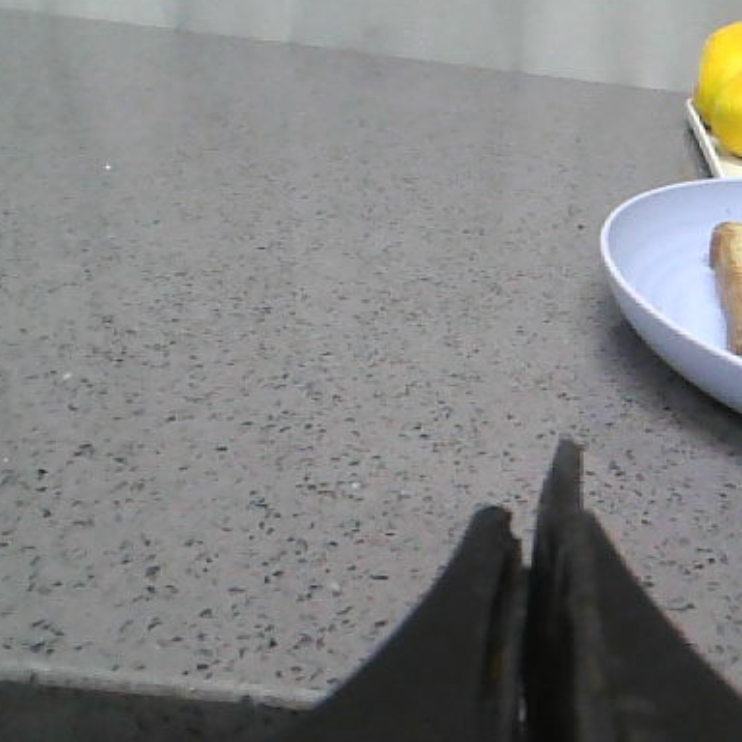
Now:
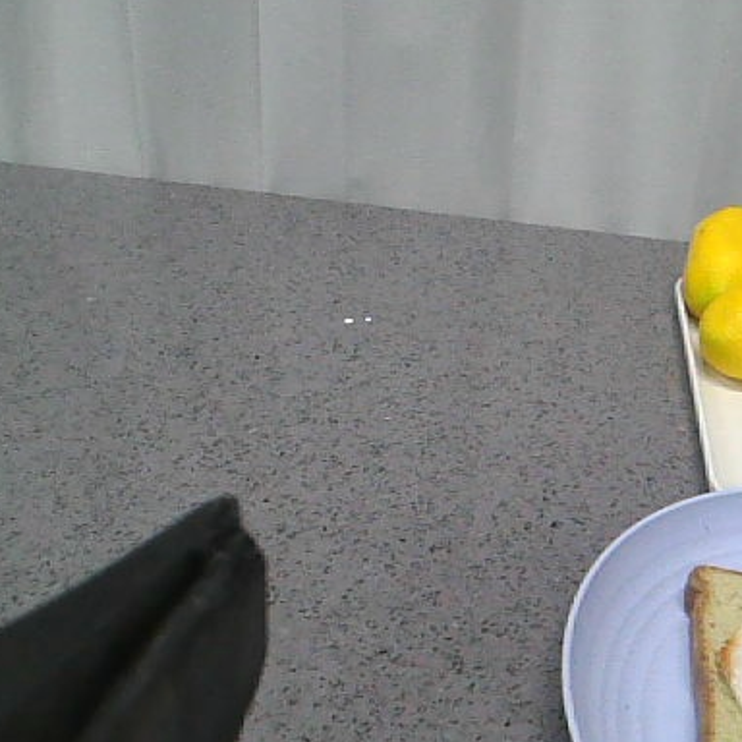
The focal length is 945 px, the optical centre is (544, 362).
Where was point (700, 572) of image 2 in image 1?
[725, 225]
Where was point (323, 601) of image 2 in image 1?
[365, 250]
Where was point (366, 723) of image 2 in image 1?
[413, 313]
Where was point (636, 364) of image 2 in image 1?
[651, 150]
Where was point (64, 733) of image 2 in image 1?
on the gripper
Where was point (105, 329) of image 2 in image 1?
[140, 104]
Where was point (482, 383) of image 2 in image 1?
[504, 152]
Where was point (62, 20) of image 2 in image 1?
out of view
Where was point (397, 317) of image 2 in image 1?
[419, 114]
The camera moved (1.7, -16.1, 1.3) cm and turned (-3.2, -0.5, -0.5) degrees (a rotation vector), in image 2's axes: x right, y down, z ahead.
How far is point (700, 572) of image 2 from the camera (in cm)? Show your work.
In image 1: (725, 225)
Lens distortion: small
Without the rotation = (725, 225) rotated by (3.2, 0.5, 0.5) degrees = (737, 172)
Shift in y = 172 − 572 = -400 px
Pixels from centre = 172 − 362 = -190 px
Depth = (focal length × move down − pixels from centre × move ahead) ÷ shift = (945 × (-16.1) − (-190) × 1.3) ÷ (-400) = (-15214.5 − (-247)) ÷ (-400) = -14967.5 ÷ (-400) = 37.4 cm
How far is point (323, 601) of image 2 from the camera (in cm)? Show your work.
In image 1: (365, 250)
Lens distortion: small
Without the rotation = (365, 250) rotated by (3.2, 0.5, 0.5) degrees = (373, 195)
Shift in y = 195 − 601 = -406 px
Pixels from centre = 195 − 362 = -167 px
Depth = (focal length × move down − pixels from centre × move ahead) ÷ shift = (945 × (-16.1) − (-167) × 1.3) ÷ (-406) = (-15214.5 − (-217.1)) ÷ (-406) = -14997.4 ÷ (-406) = 36.9 cm
